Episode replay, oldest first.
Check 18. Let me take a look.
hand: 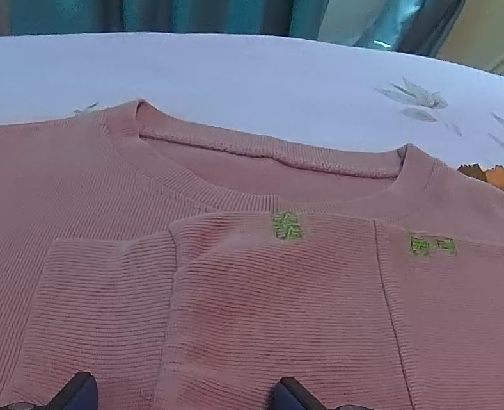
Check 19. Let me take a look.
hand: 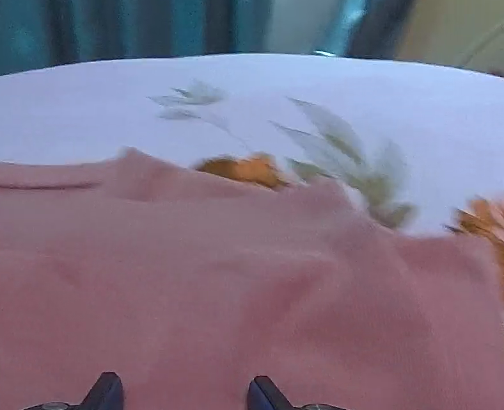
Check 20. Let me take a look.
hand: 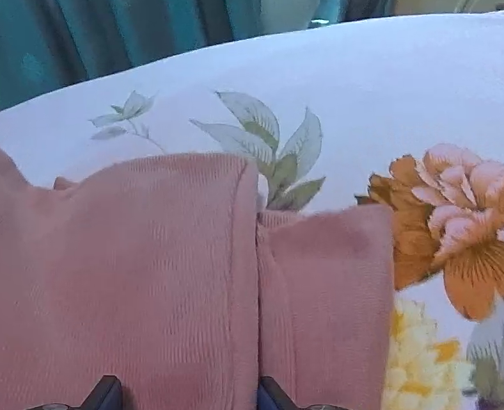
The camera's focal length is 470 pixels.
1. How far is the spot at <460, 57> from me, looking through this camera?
13.4 inches
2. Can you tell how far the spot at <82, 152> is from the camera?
12.6 inches
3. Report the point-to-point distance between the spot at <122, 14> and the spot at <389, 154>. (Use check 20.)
42.2 inches
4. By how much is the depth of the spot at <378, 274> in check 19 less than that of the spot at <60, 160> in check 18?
1.3 inches
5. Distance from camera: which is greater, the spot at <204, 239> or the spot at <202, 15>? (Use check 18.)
the spot at <202, 15>
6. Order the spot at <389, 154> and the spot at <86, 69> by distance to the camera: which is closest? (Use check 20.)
the spot at <389, 154>
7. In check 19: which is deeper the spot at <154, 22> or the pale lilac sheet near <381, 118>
the spot at <154, 22>
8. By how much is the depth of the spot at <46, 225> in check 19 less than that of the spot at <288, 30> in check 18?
36.8 inches
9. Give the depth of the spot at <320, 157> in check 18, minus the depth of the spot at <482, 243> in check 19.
1.7 inches
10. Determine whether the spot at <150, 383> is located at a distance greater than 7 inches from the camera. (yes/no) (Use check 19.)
no
